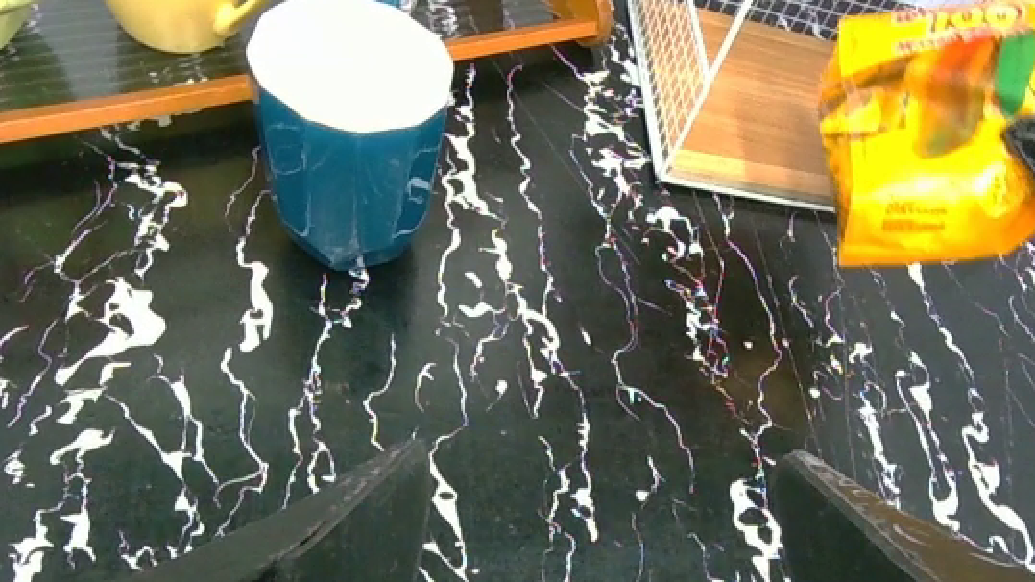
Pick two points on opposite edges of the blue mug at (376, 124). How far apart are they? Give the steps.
Physical size ≈ 7.9 cm
Edges: (264, 144), (446, 112)
Size in the image = √((446 − 264)² + (144 − 112)²) = 185 px
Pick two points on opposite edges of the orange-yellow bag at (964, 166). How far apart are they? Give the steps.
Physical size ≈ 13.7 cm
Edges: (948, 11), (974, 255)
Size in the image = √((974 − 948)² + (255 − 11)²) = 245 px
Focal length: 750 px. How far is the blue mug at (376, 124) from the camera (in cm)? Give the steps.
Distance = focal length × physical size ÷ size in the image = 750 × 7.9 ÷ 185 = 32.0 cm
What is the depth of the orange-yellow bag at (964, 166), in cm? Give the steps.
Distance = focal length × physical size ÷ size in the image = 750 × 13.7 ÷ 245 = 41.9 cm
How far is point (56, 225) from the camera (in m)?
0.35
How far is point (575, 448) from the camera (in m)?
0.38
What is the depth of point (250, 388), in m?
0.34
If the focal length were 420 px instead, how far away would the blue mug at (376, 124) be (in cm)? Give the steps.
Distance = focal length × physical size ÷ size in the image = 420 × 7.9 ÷ 185 = 17.9 cm
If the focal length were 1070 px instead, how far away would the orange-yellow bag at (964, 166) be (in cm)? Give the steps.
Distance = focal length × physical size ÷ size in the image = 1070 × 13.7 ÷ 245 = 59.8 cm
